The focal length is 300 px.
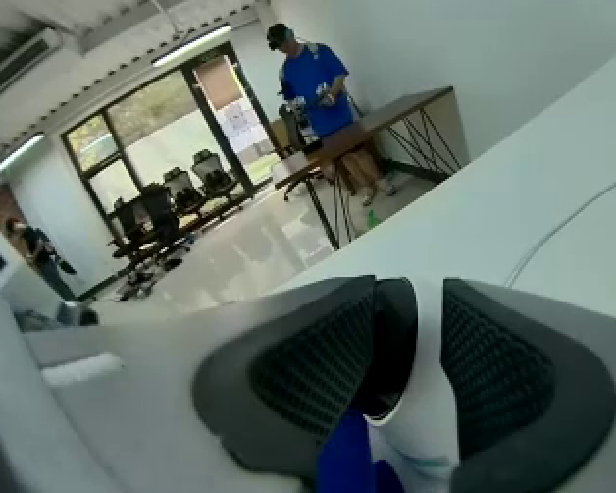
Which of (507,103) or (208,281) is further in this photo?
(208,281)

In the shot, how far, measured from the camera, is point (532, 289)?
0.192 meters

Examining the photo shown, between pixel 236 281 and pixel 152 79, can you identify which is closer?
pixel 236 281

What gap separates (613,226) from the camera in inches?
6.45

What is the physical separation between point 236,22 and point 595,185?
4992 mm

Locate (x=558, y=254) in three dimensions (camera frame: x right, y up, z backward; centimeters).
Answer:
(19.6, -2.2, -19.3)

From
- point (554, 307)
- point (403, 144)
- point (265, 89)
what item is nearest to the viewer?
point (554, 307)

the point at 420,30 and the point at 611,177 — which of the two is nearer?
the point at 611,177

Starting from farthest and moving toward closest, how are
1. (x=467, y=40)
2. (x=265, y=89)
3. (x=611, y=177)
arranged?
(x=265, y=89) → (x=467, y=40) → (x=611, y=177)

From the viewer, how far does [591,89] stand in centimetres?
31.5

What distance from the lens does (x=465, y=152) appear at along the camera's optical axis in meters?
1.426

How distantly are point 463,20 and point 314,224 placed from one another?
2118mm

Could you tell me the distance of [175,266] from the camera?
4113 mm

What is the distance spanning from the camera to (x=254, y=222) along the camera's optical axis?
12.534 ft

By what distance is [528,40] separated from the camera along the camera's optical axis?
0.625 metres

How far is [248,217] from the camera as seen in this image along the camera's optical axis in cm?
416.3

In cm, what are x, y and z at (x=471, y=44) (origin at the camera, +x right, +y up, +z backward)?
(63.4, 79.9, -87.5)

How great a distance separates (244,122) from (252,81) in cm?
63.9

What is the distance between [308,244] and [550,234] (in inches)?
90.71

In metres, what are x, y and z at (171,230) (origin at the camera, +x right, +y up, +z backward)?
(-1.992, 0.143, -4.573)

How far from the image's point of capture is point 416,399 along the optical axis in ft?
0.662

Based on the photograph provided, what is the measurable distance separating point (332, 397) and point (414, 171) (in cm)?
240.1

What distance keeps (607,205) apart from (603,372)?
247 millimetres
